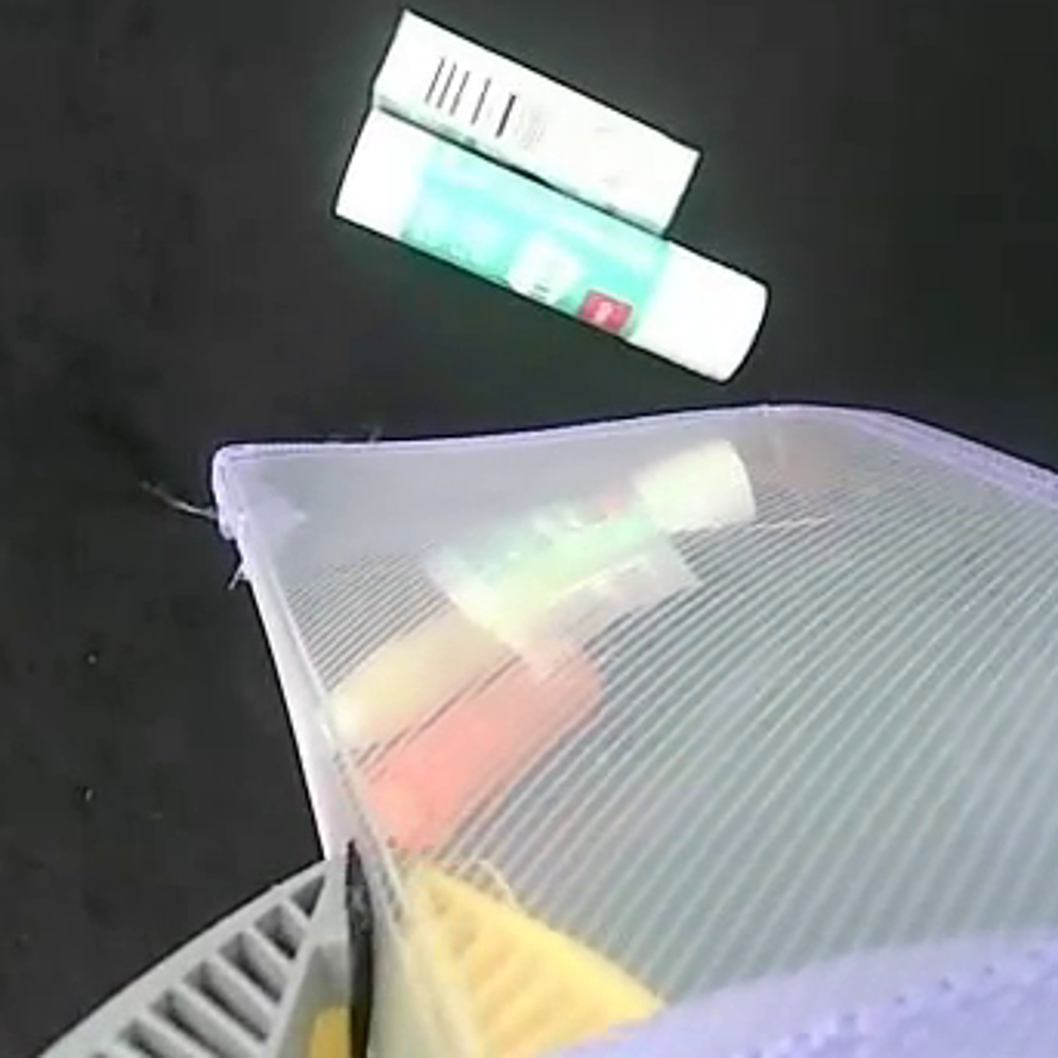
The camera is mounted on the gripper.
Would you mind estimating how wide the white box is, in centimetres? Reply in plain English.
It measures about 1.9 cm.
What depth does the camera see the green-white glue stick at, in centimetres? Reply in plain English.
Roughly 28.7 cm from the viewpoint.
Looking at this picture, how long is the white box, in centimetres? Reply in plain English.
Estimated 6.5 cm.
